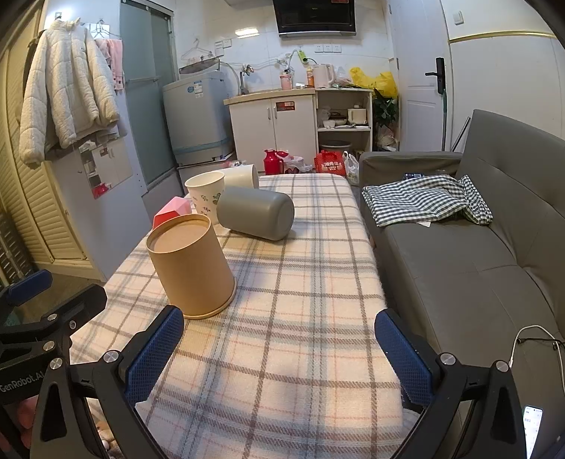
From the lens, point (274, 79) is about 189.2 centimeters away.
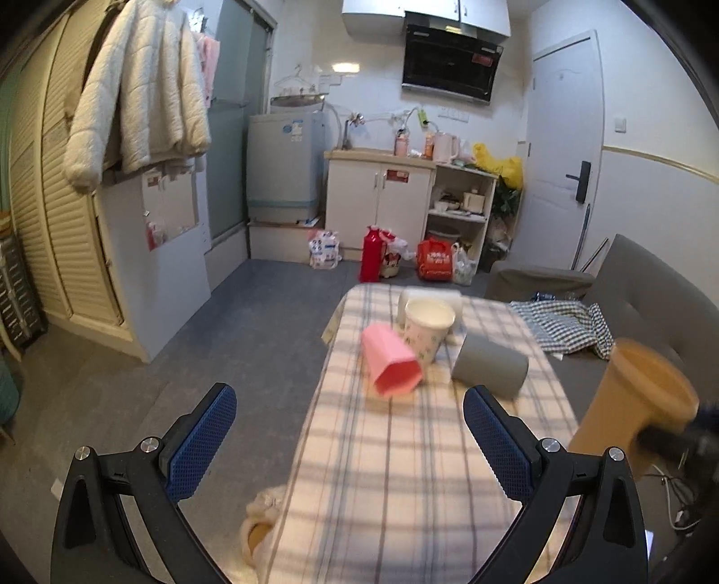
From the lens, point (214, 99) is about 110.3 centimeters away.
